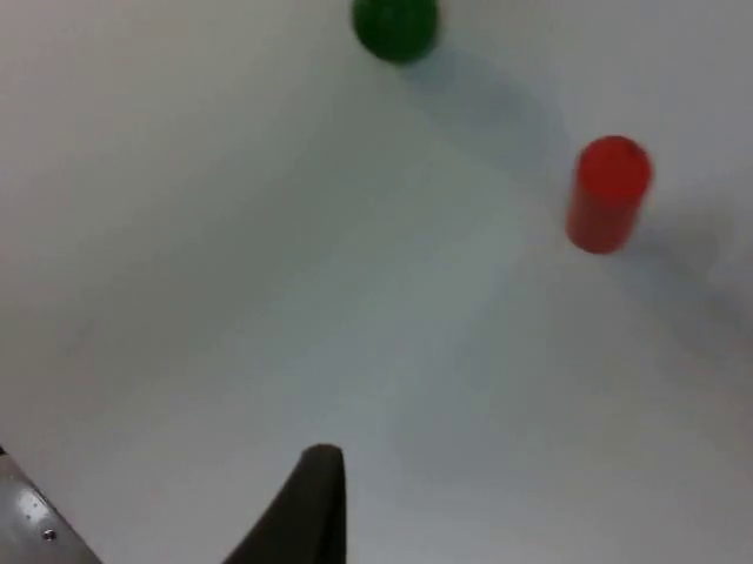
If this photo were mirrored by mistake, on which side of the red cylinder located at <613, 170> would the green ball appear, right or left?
right
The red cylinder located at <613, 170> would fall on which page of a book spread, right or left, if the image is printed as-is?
right
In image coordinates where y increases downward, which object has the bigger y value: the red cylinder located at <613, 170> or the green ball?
the red cylinder
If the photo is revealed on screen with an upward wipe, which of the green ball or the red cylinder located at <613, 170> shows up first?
the red cylinder
